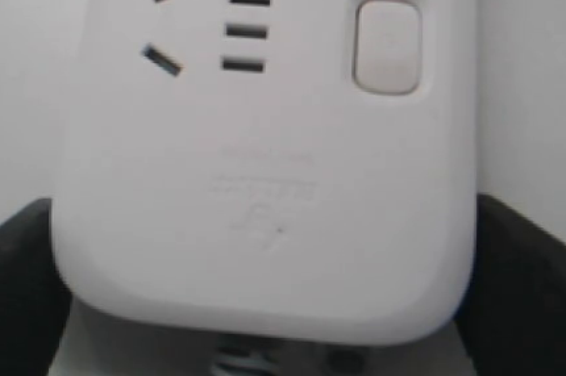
How far past the fingertips, in the pointing direction, is the switch located at column 386, row 67?
0.008m
Compute the lateral displacement of the switch located at column 386, row 67 from the center of the fingertips.
Options: left: 0.021m | right: 0.021m
right: 0.021m
The power strip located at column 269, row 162 within 0.05m of the fingers' ends?
Options: Yes | No
Yes
Do the fingers need to come up or go down in the wrist cam's view to aim at the switch located at column 386, row 67?
Options: up | down
up
